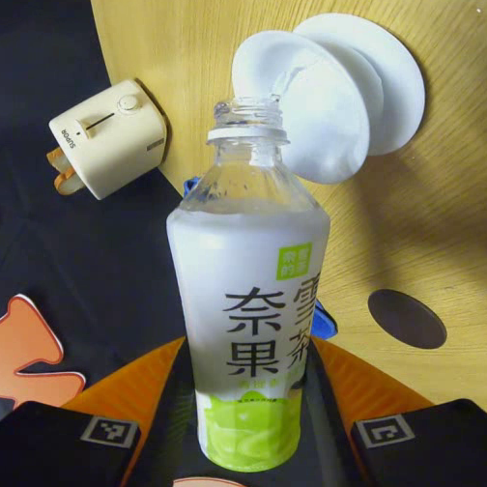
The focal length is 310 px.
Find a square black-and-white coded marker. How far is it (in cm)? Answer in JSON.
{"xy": [384, 431], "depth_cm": 5.7}
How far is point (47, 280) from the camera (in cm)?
46.4
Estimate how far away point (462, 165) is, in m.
0.11
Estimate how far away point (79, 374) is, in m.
0.39
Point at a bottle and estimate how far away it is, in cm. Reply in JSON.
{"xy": [246, 223], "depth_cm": 8.6}
